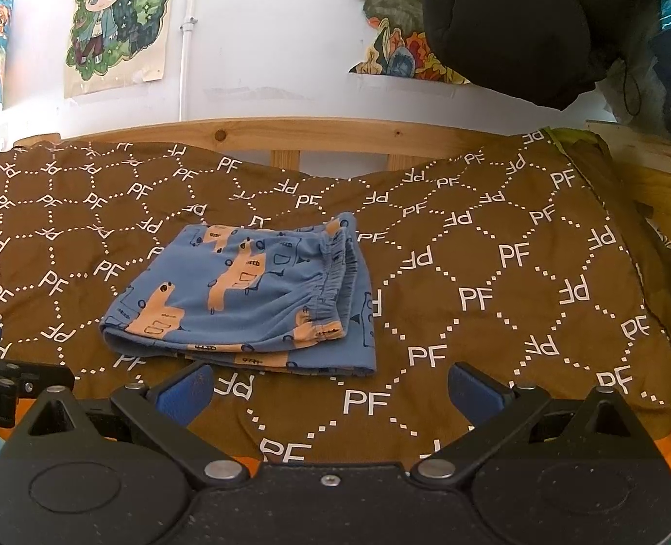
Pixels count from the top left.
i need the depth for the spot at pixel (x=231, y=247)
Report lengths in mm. Around 370 mm.
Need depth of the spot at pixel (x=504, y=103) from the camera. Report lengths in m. Around 0.588 m.
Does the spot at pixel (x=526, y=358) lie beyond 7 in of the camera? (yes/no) Yes.
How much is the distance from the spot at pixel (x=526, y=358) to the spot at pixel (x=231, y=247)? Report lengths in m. Around 0.300 m.
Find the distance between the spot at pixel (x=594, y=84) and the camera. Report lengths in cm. Around 31.2 cm.
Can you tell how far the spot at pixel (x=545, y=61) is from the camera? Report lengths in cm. Around 31.0 cm.
